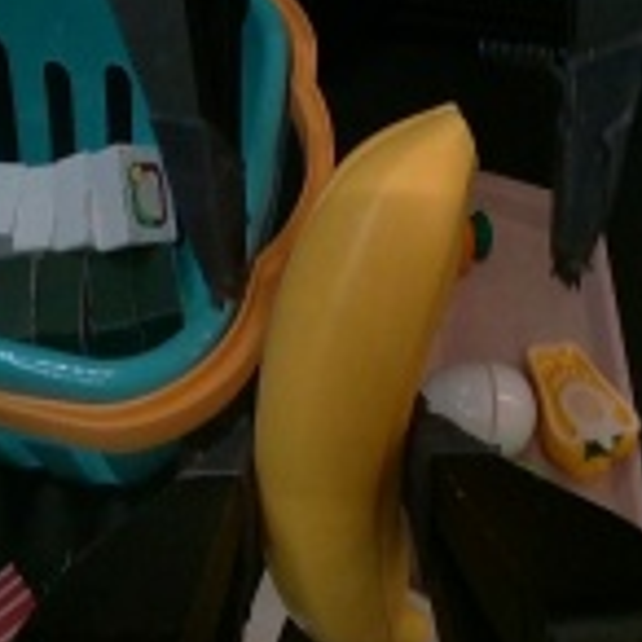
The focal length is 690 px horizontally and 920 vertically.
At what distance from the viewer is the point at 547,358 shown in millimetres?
362

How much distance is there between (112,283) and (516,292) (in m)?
0.227

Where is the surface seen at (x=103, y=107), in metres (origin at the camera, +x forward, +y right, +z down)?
(0.370, -0.118, -0.087)

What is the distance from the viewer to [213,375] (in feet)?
0.775

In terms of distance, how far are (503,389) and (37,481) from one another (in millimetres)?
229

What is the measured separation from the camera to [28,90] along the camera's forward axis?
37.2 cm

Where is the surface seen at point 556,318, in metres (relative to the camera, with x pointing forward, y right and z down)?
(0.400, 0.134, -0.001)

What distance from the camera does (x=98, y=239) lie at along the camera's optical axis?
1.137 ft

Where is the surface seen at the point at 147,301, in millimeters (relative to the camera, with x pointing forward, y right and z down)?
(344, -87, -7)

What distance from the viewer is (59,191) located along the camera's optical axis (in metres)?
0.366

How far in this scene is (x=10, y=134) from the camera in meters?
0.389

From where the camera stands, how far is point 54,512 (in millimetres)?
324

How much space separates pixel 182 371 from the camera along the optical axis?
0.233m

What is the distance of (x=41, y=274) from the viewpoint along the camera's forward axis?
0.346 meters
